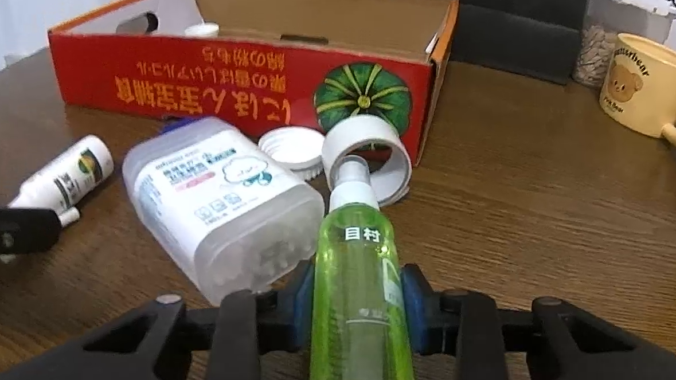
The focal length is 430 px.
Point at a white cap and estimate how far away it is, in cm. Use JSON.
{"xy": [350, 185], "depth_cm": 18.5}
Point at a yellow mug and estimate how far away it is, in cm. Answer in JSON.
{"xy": [649, 87], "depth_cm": 32.6}
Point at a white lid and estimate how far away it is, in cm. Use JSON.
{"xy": [295, 149], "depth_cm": 25.3}
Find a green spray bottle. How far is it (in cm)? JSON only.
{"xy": [359, 340], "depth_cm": 10.7}
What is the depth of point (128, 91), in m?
0.297
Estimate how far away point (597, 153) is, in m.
0.311
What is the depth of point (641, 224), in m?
0.237
